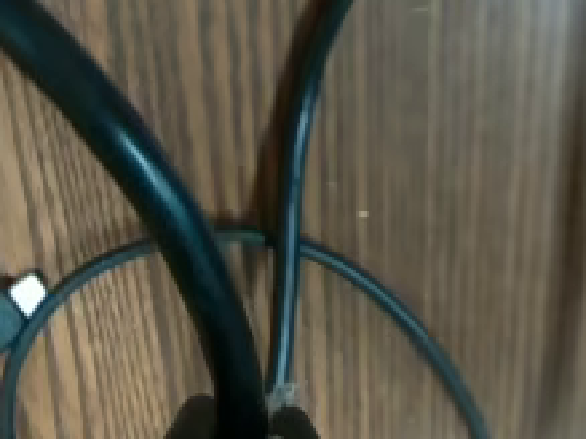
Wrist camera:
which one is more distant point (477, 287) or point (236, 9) point (477, 287)
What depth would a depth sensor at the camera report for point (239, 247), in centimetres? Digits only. 18
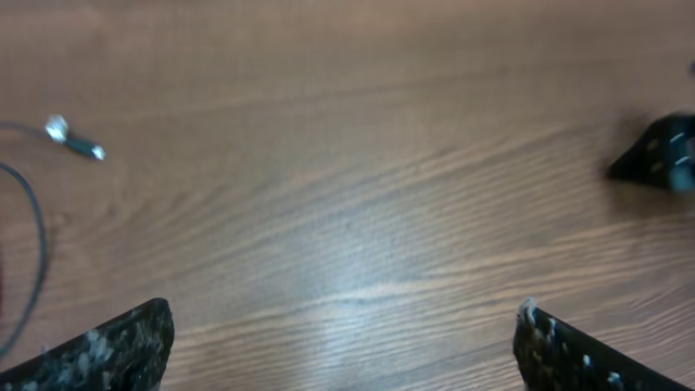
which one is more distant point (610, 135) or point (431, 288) point (610, 135)
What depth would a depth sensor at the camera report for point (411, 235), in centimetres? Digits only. 33
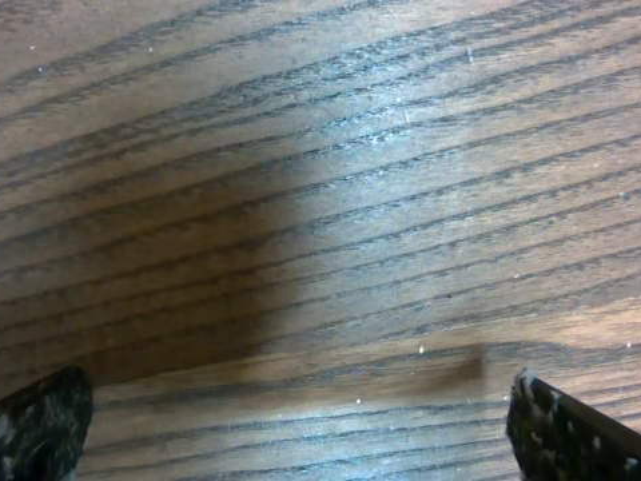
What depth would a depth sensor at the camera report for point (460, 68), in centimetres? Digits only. 10
